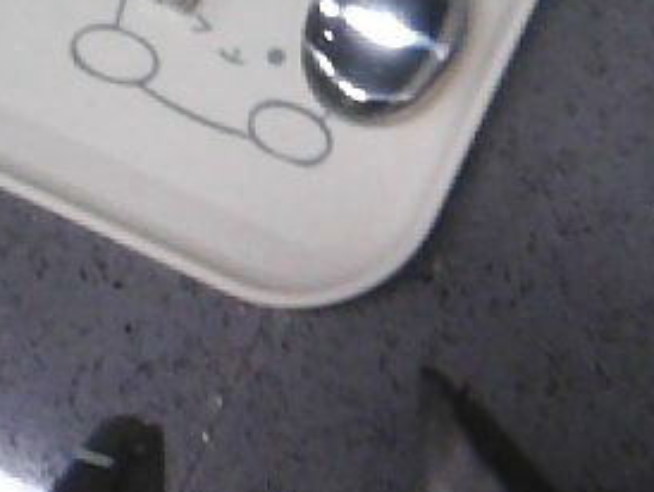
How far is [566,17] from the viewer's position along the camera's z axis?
0.284 m

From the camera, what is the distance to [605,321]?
27.2 centimetres

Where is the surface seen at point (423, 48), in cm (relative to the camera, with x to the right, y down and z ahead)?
(2.3, -4.6, 27.4)

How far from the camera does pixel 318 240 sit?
0.272m

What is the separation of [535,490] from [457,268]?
0.582 feet

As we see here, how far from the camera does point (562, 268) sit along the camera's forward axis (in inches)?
10.77

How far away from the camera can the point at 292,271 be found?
0.878 ft

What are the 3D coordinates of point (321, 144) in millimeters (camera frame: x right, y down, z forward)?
(-1, -24, 276)

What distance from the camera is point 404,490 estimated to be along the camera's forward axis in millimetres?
264

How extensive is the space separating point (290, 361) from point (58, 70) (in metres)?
0.089

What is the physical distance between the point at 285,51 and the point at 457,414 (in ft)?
0.593

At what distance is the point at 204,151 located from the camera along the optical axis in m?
0.276

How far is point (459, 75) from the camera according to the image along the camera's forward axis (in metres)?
0.278

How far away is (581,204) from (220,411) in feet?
0.315

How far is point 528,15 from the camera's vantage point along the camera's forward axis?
11.21 inches

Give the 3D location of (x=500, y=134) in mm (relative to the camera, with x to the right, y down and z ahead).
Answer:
(41, -26, 279)

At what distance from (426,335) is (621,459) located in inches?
1.97

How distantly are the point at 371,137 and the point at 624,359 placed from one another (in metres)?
0.076
